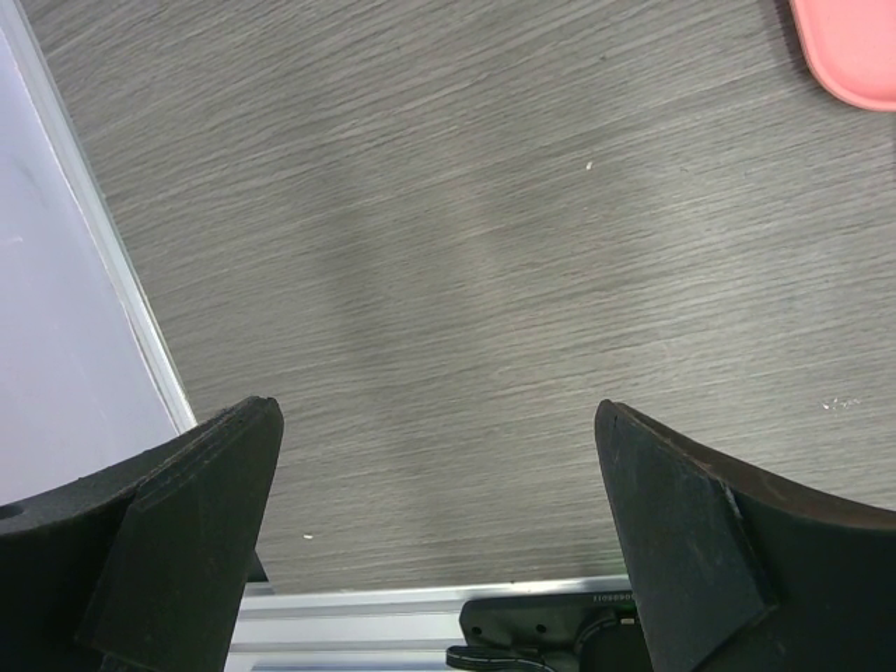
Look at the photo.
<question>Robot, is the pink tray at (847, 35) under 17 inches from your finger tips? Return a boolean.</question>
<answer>True</answer>
